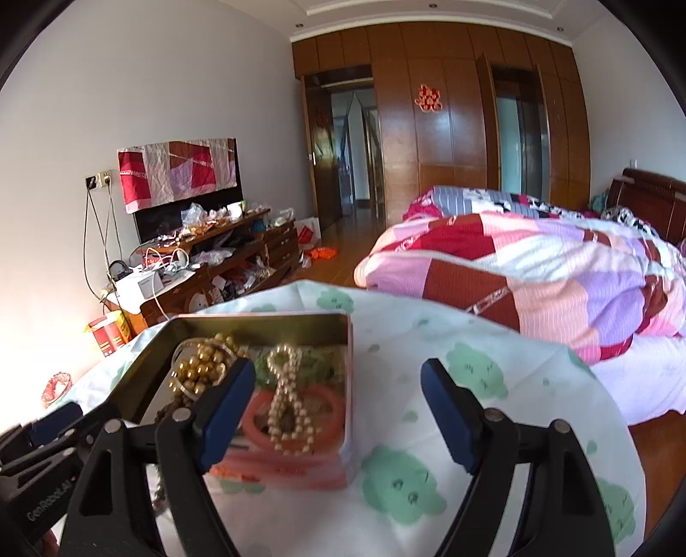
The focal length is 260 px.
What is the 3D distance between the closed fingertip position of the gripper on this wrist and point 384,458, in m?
0.085

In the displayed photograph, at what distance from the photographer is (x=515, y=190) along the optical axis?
2.675 m

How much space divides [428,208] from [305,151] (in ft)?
7.332

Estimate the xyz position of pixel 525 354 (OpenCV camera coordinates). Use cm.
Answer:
(18.0, 5.8, 19.6)

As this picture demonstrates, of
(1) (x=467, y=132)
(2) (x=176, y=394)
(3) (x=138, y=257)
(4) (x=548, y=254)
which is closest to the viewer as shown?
(2) (x=176, y=394)

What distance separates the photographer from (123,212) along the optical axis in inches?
40.83

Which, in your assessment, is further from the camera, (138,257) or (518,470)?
(138,257)

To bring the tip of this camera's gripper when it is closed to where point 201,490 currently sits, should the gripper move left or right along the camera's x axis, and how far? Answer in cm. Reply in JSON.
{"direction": "left", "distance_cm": 3.3}

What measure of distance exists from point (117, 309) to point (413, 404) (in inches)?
54.96

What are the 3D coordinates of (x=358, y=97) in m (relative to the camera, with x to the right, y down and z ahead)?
(0.349, -2.909, 3.099)

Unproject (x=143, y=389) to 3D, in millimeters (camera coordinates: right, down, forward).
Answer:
(-183, 92, 189)

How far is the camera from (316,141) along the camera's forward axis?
2867 millimetres

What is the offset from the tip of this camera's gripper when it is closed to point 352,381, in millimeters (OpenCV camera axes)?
(10, 23, 42)

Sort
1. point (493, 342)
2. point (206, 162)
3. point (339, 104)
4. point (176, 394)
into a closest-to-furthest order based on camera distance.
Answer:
point (176, 394) < point (493, 342) < point (206, 162) < point (339, 104)

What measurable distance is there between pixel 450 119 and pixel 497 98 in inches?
43.91

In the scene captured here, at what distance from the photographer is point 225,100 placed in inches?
61.78

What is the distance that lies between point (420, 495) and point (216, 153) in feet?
6.299

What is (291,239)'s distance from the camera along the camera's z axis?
202.4 cm

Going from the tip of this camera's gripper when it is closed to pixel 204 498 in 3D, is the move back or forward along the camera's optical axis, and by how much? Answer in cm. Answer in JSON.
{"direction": "back", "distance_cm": 8.8}

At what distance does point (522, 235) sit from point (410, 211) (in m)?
0.842

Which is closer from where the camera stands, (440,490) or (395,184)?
(440,490)

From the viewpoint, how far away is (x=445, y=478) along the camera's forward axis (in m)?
0.127

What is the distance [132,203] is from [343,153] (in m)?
3.335

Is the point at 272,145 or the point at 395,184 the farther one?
the point at 395,184

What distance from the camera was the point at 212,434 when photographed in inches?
2.63

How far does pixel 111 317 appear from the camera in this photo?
93.7 centimetres

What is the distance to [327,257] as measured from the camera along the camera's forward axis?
7.697ft
